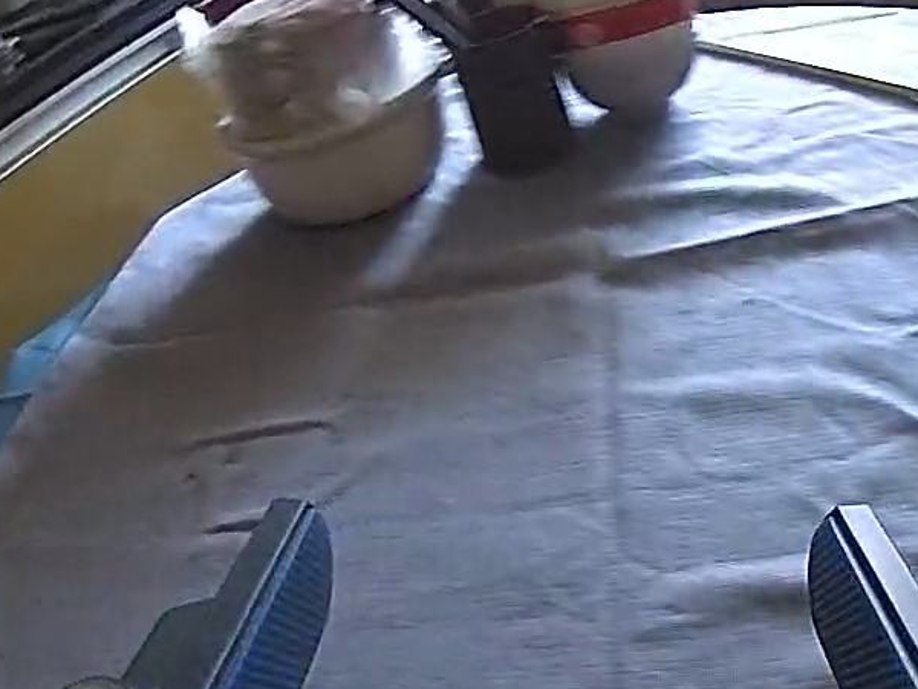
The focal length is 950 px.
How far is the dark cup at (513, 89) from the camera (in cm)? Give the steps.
Physical span ≈ 6.6 cm
Endpoints: (467, 102), (556, 79)
Apparent span = √((556 − 467)² + (102 − 79)²) = 92 px
Depth = focal length × physical span / apparent span = 950 × 6.6 / 92 = 68.2 cm
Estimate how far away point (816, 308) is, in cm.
47.8
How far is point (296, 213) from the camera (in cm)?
68.1
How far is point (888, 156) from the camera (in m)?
0.584
